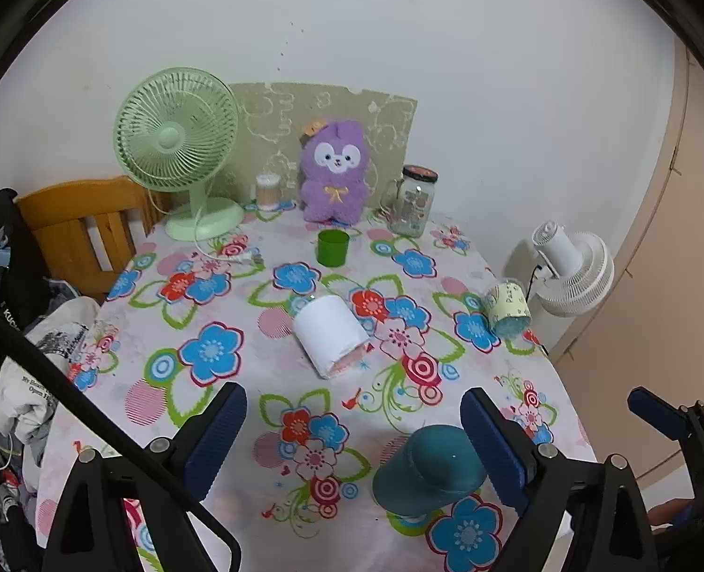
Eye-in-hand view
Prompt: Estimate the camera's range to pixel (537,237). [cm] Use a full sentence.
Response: From the viewpoint of this photo, pixel (537,237) is 68.3 cm away.

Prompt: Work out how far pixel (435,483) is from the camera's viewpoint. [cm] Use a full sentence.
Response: The range from the camera to pixel (435,483) is 14.0 cm.

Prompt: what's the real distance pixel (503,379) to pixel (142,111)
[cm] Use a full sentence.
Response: The straight-line distance between pixel (503,379) and pixel (142,111) is 65.0 cm.

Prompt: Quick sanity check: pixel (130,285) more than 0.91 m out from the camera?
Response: No

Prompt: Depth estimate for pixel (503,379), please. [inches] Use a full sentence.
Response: Along the camera's viewing axis, pixel (503,379) is 13.3 in out.

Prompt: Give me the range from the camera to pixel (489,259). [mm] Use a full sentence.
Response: The distance from the camera to pixel (489,259) is 850 mm.

